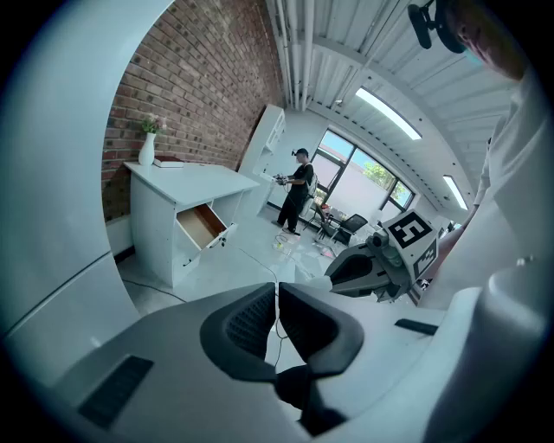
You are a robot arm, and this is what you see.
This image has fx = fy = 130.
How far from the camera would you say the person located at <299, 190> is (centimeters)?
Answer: About 259.9 cm.
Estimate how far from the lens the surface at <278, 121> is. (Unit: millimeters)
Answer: About 2187 mm.
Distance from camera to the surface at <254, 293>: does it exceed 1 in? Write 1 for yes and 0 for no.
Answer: 1
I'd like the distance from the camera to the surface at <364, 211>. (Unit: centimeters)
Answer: About 412.2 cm.
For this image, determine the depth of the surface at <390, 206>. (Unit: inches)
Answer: About 154.1 in.
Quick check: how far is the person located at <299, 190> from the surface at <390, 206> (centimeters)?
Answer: About 395.3 cm.
